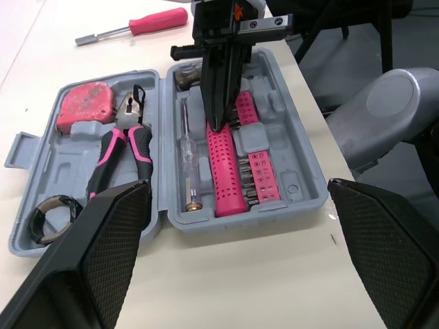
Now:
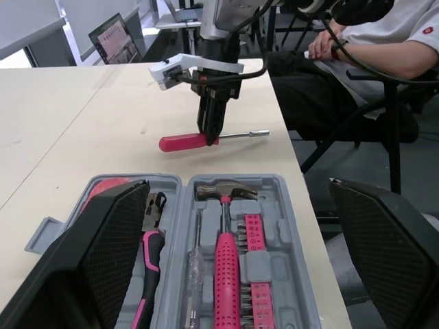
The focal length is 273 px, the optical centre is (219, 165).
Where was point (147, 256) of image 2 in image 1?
[135, 150]
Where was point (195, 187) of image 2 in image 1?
[175, 76]
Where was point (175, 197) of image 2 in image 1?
[154, 91]
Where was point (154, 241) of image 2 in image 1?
[141, 135]
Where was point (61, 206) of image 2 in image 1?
[35, 126]
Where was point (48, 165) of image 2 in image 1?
[9, 90]
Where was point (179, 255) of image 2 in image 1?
[169, 144]
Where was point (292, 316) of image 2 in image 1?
[294, 178]
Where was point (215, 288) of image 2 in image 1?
[211, 166]
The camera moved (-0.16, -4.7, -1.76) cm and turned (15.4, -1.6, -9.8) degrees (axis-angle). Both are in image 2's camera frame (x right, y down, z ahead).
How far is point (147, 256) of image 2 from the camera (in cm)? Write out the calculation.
Same point in image 1: (135, 150)
Lens distortion: small
With the camera's turn undone = (135, 150) rotated by (-15.4, 1.6, 9.8) degrees = (140, 210)
Shift in y = 210 − 256 = -46 px
Pixels from centre = 210 − 165 = 45 px
Depth = (focal length × move down − pixels from centre × move ahead) ÷ shift = (273 × (-4.7) − 45 × (-1.76)) ÷ (-46) = (-1283.1 − (-79.2)) ÷ (-46) = -1203.9 ÷ (-46) = 26.2 cm
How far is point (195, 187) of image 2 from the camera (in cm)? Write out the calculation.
Same point in image 1: (175, 76)
Lens distortion: small
With the camera's turn undone = (175, 76) rotated by (-15.4, 1.6, 9.8) degrees = (194, 147)
Shift in y = 147 − 187 = -40 px
Pixels from centre = 147 − 165 = -18 px
Depth = (focal length × move down − pixels from centre × move ahead) ÷ shift = (273 × (-4.7) − (-18) × (-1.76)) ÷ (-40) = (-1283.1 − 31.68) ÷ (-40) = -1314.78 ÷ (-40) = 32.9 cm
